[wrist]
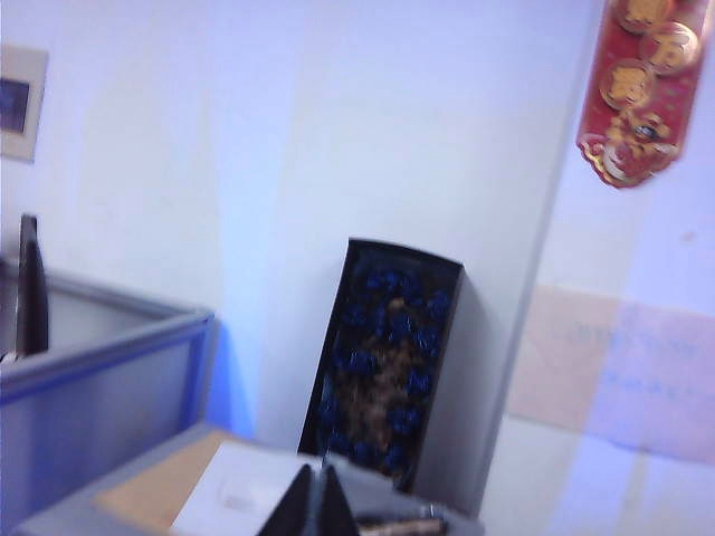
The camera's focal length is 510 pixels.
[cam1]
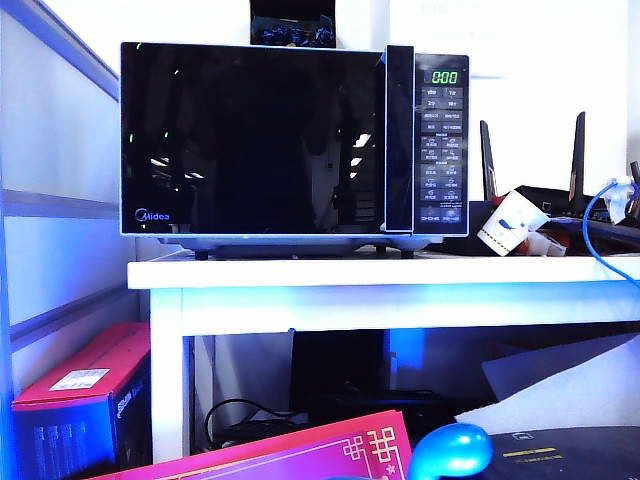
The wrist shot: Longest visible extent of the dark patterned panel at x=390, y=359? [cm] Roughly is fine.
roughly 39 cm
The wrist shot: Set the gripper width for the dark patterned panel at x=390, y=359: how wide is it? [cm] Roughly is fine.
roughly 21 cm
